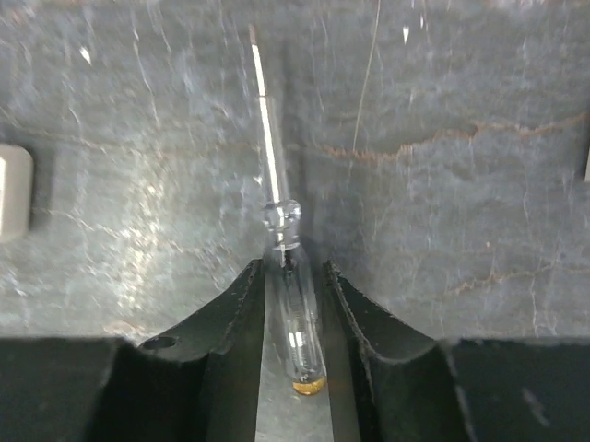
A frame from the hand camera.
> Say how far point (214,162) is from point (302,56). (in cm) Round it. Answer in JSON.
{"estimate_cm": 5}
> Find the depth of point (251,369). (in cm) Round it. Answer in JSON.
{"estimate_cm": 10}
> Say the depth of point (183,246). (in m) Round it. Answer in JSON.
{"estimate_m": 0.16}
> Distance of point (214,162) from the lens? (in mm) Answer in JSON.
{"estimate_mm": 151}
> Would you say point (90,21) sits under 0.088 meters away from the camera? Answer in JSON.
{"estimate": false}
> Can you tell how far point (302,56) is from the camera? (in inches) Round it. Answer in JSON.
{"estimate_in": 6}
